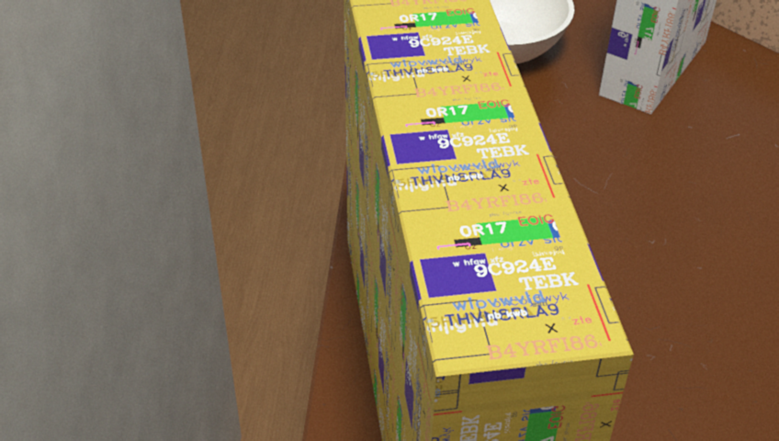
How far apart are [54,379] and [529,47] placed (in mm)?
386

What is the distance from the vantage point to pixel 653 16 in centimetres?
58.7

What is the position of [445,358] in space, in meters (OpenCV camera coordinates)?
(0.015, 0.038, 0.288)

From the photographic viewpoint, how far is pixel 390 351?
1.282 ft

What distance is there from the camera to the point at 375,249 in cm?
41.2

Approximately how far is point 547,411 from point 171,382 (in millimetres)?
794

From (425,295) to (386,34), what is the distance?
13.4 centimetres

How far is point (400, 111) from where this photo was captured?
367 mm

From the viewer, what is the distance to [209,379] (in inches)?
48.63

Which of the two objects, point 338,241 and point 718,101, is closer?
point 338,241

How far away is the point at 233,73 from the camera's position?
6.885 feet

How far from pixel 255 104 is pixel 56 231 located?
1.35 metres

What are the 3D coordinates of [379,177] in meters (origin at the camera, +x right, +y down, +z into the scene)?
(-0.003, -0.015, 0.374)

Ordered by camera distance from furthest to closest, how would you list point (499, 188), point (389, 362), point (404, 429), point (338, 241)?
point (338, 241), point (389, 362), point (404, 429), point (499, 188)

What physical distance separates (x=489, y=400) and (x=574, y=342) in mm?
29

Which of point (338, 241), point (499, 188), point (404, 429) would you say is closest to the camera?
point (499, 188)

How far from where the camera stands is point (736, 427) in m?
0.47

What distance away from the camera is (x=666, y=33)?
1.931 feet

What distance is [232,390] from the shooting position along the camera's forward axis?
4.559 feet

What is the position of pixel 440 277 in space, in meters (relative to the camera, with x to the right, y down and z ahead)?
(0.015, 0.017, 0.310)

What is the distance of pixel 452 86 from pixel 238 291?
1.33 meters

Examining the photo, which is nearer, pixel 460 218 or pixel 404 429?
pixel 460 218
